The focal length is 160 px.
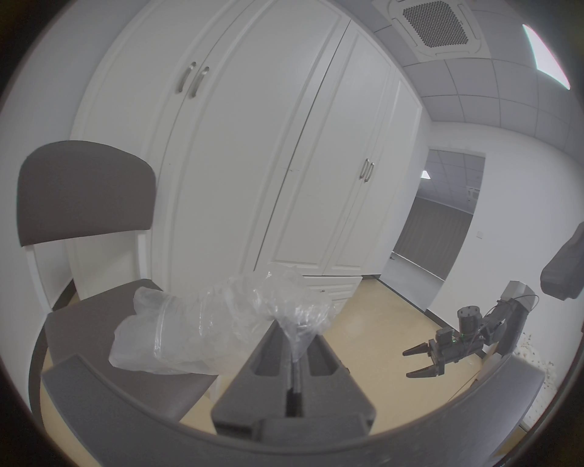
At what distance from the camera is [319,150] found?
562 mm

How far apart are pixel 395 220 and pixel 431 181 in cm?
338.2

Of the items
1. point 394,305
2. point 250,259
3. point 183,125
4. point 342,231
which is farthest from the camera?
point 394,305

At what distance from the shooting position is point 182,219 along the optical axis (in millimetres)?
444

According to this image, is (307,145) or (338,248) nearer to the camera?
(307,145)

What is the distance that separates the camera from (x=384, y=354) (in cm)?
88.5

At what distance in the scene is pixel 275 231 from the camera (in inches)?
24.26

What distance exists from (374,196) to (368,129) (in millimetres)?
356

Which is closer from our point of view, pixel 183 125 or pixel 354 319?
pixel 183 125

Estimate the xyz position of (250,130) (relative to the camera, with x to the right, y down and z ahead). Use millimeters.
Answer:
(-131, -329, 433)

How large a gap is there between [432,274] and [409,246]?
1.494 meters

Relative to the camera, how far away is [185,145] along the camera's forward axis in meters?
0.367

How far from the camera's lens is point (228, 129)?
15.95 inches

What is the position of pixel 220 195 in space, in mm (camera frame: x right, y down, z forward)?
(-229, -126, 474)

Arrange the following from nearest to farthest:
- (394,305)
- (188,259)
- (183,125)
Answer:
(183,125) → (188,259) → (394,305)

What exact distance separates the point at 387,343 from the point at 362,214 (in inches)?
43.83

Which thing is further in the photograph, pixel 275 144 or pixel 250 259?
pixel 250 259

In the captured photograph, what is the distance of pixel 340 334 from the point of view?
1020mm

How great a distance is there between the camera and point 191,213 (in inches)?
17.73

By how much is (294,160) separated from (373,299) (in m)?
1.876

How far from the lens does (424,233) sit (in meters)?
5.117

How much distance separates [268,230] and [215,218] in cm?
19.8

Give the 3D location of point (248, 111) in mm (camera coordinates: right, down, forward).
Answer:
(-135, -386, 405)
